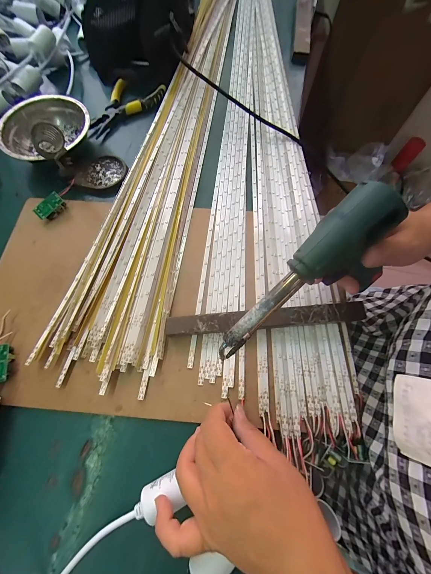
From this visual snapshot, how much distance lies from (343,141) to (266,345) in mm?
1219

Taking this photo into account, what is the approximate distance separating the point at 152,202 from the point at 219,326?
7.50 inches

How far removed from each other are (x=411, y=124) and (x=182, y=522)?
1114 millimetres

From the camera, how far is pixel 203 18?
0.446 m

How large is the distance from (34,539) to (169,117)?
0.521m

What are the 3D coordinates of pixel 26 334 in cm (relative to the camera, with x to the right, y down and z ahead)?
(-21.5, 5.5, 27.1)

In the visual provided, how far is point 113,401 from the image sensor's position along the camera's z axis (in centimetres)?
24.6

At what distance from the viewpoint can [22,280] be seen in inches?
11.72

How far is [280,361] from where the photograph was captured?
0.259 metres

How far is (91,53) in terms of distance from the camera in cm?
40.9

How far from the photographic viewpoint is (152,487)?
0.208 m

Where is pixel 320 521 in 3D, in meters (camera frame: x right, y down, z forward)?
(0.071, 0.158, 0.161)

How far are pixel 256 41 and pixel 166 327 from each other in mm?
536

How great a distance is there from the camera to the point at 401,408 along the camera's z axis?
18.2 centimetres

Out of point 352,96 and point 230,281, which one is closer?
point 230,281

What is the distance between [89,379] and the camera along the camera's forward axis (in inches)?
10.02

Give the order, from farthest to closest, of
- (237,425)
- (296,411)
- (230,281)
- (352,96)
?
(352,96) → (230,281) → (296,411) → (237,425)

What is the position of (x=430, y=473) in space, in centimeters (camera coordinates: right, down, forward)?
(14.4, 12.5, 15.9)

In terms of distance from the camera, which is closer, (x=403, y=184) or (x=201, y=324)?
(x=201, y=324)

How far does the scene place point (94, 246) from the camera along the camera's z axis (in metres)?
0.304

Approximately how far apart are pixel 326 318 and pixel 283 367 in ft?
0.236

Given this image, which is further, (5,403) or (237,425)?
(5,403)

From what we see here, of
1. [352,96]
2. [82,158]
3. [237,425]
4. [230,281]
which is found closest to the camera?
[237,425]
